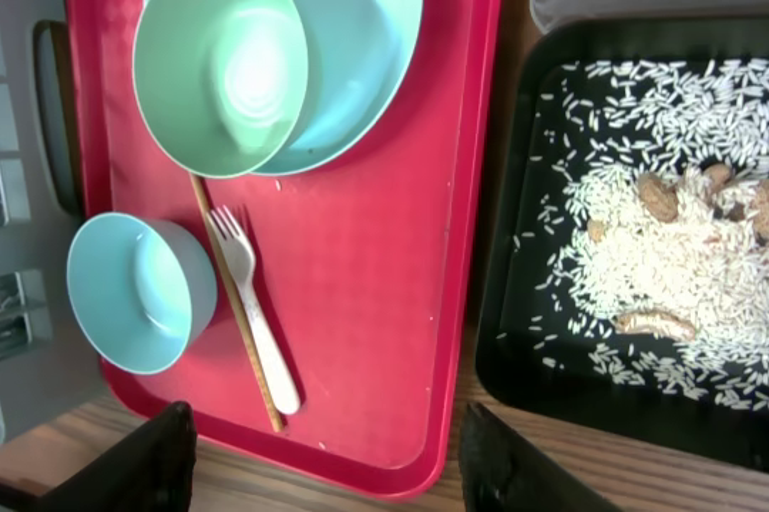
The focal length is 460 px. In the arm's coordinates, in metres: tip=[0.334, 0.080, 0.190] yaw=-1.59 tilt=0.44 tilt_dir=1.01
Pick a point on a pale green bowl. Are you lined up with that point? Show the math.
Pale green bowl: at (221, 49)
Where the gripper would land: (450, 252)
Offset right in the image ≈ -0.155 m
Offset up in the image ≈ 0.124 m
Image right, in the arm's axes = (cos(yaw), sin(yaw)) = (cos(-1.59), sin(-1.59)) = (-0.019, -1.000)
Image up, in the arm's axes = (-sin(yaw), cos(yaw)) = (1.000, -0.019)
Move = offset right × image right + offset up × image up = -0.155 × (-0.019, -1.000) + 0.124 × (1.000, -0.019) = (0.127, 0.153) m
Target = tip + move = (0.334, 0.080) + (0.127, 0.153) = (0.461, 0.233) m
Distance to move = √(0.127² + 0.153²) = 0.199 m
Lined up (within 0.02 m)? 0.199 ≥ 0.02, so no
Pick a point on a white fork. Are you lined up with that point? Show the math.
White fork: at (231, 233)
Where the gripper would land: (450, 252)
Offset right in the image ≈ -0.153 m
Offset up in the image ≈ 0.000 m
Image right, in the arm's axes = (cos(yaw), sin(yaw)) = (cos(-1.59), sin(-1.59)) = (-0.019, -1.000)
Image up, in the arm's axes = (-sin(yaw), cos(yaw)) = (1.000, -0.019)
Move = offset right × image right + offset up × image up = -0.153 × (-0.019, -1.000) + 0.000 × (1.000, -0.019) = (0.003, 0.153) m
Target = tip + move = (0.334, 0.080) + (0.003, 0.153) = (0.337, 0.233) m
Distance to move = √(0.003² + 0.153²) = 0.153 m
Lined up (within 0.02 m)? 0.153 ≥ 0.02, so no
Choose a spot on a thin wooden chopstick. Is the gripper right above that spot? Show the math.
Thin wooden chopstick: at (268, 404)
Where the gripper would land: (450, 252)
Offset right in the image ≈ -0.127 m
Offset up in the image ≈ -0.127 m
Image right, in the arm's axes = (cos(yaw), sin(yaw)) = (cos(-1.59), sin(-1.59)) = (-0.019, -1.000)
Image up, in the arm's axes = (-sin(yaw), cos(yaw)) = (1.000, -0.019)
Move = offset right × image right + offset up × image up = -0.127 × (-0.019, -1.000) + (-0.127) × (1.000, -0.019) = (-0.125, 0.129) m
Target = tip + move = (0.334, 0.080) + (-0.125, 0.129) = (0.209, 0.209) m
Distance to move = √((-0.125)² + 0.129²) = 0.180 m
Lined up (within 0.02 m)? 0.180 ≥ 0.02, so no
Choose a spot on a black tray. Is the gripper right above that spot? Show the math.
Black tray: at (734, 435)
Where the gripper would land: (450, 252)
Offset right in the image ≈ 0.143 m
Offset up in the image ≈ -0.079 m
Image right, in the arm's axes = (cos(yaw), sin(yaw)) = (cos(-1.59), sin(-1.59)) = (-0.019, -1.000)
Image up, in the arm's axes = (-sin(yaw), cos(yaw)) = (1.000, -0.019)
Move = offset right × image right + offset up × image up = 0.143 × (-0.019, -1.000) + (-0.079) × (1.000, -0.019) = (-0.082, -0.141) m
Target = tip + move = (0.334, 0.080) + (-0.082, -0.141) = (0.252, -0.061) m
Distance to move = √((-0.082)² + (-0.141)²) = 0.163 m
Lined up (within 0.02 m)? 0.163 ≥ 0.02, so no
